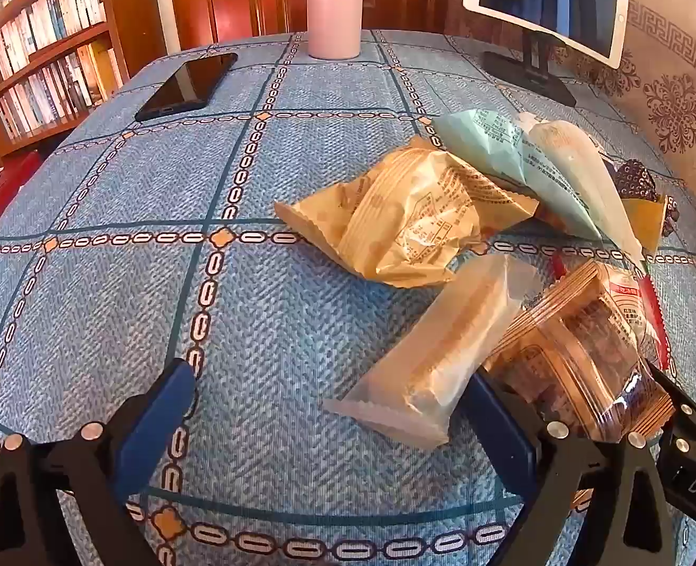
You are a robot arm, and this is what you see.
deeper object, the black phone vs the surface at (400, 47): the surface at (400, 47)
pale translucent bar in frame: yes
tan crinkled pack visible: yes
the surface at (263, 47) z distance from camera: 0.345 m
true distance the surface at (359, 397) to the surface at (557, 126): 0.165 m
